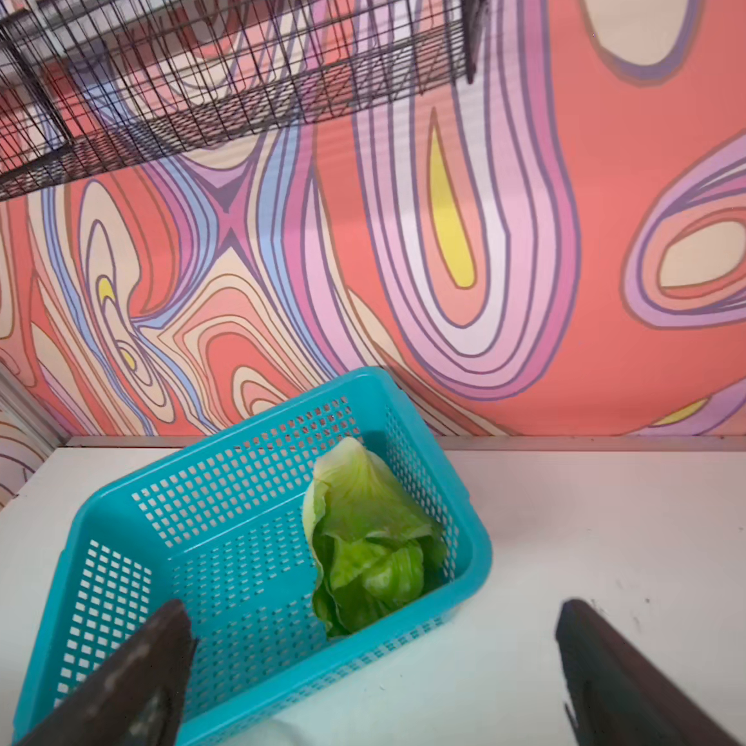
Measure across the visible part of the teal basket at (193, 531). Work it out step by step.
Physical size ≈ 36.1 cm
Edges: (23, 685), (451, 466)
Size in pixels = √((451 − 23)² + (685 − 466)²) = 481 px
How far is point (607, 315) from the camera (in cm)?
41.5
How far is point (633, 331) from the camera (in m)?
0.42
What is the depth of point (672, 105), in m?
0.31
